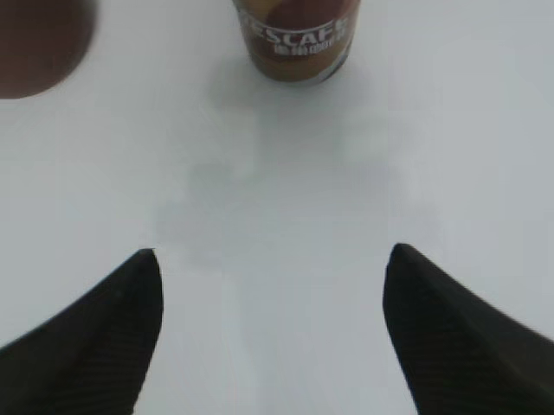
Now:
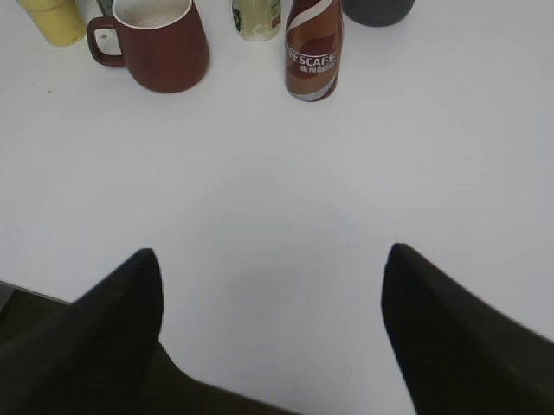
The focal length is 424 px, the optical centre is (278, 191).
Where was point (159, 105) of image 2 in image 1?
[21, 121]
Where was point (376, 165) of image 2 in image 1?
[432, 223]
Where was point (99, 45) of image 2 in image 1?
out of view
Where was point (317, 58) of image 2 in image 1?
[308, 33]
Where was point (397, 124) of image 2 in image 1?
[471, 122]
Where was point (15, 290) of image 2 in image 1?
out of view
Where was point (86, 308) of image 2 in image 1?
on the gripper
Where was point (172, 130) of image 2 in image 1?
[53, 175]
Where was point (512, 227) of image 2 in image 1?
out of view
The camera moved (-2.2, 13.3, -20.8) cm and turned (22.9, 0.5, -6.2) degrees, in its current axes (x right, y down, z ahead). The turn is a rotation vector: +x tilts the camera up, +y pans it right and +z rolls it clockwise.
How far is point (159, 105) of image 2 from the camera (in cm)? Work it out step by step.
Same point in image 1: (21, 121)
Lens distortion: small
With the camera's turn undone = (21, 121) rotated by (-22.9, -0.5, 6.2) degrees = (15, 264)
Disparity in y = 264 - 105 = 159 px
Pixels from centre = 264 - 191 = 73 px
Depth = (focal length × move down - pixels from centre × move ahead) / disparity = (424 × 13.3 - 73 × (-20.8)) / 159 = (5639.2 - (-1518.4)) / 159 = 7157.6 / 159 = 45.0 cm
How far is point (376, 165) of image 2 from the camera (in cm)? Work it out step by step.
Same point in image 1: (432, 223)
Lens distortion: small
With the camera's turn undone = (432, 223) rotated by (-22.9, -0.5, 6.2) degrees = (433, 428)
Disparity in y = 428 - 165 = 263 px
Pixels from centre = 428 - 191 = 237 px
Depth = (focal length × move down - pixels from centre × move ahead) / disparity = (424 × 13.3 - 237 × (-20.8)) / 263 = (5639.2 - (-4929.6)) / 263 = 10568.8 / 263 = 40.2 cm
